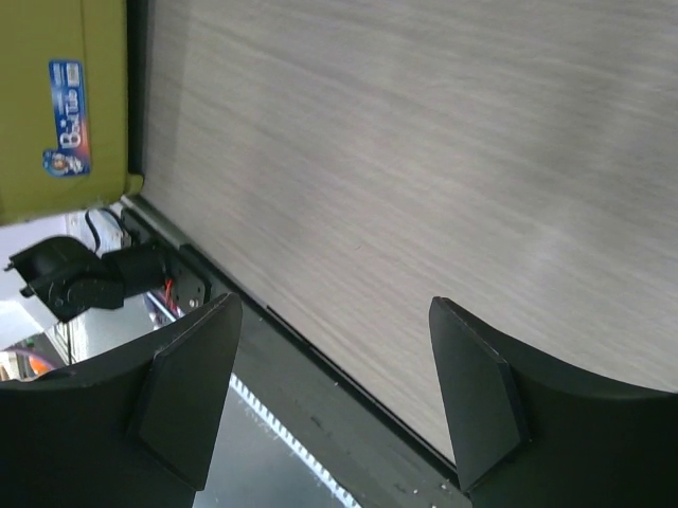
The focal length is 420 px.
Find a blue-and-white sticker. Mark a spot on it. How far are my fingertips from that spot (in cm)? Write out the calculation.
Where the fingertips would meet: pixel (332, 303), depth ≈ 14.9 cm
Blue-and-white sticker: pixel (67, 118), depth ≈ 40.6 cm
Ahead = object depth - fingertip depth = 40.6 - 14.9 = 25.7 cm
Right of the fingertips ≈ -26.8 cm
Down from the fingertips ≈ -15.2 cm
Total distance = sqrt(ahead^2 + right^2 + down^2) = sqrt(25.7^2 + (-26.8)^2 + (-15.2)^2) = 40.1 cm
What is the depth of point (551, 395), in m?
0.064
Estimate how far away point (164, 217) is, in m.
0.519
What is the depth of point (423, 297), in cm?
30.3
